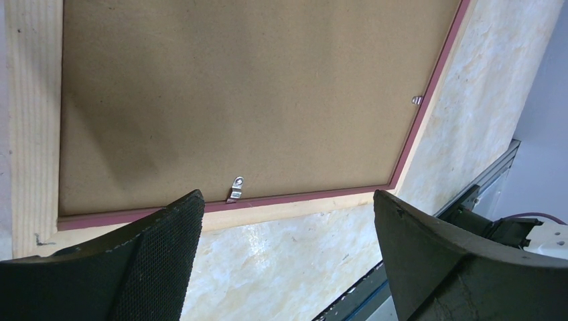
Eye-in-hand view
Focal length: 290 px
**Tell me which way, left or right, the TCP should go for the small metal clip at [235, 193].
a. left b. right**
a. left

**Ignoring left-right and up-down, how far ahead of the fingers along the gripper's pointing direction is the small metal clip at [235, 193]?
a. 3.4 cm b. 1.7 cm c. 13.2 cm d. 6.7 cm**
a. 3.4 cm

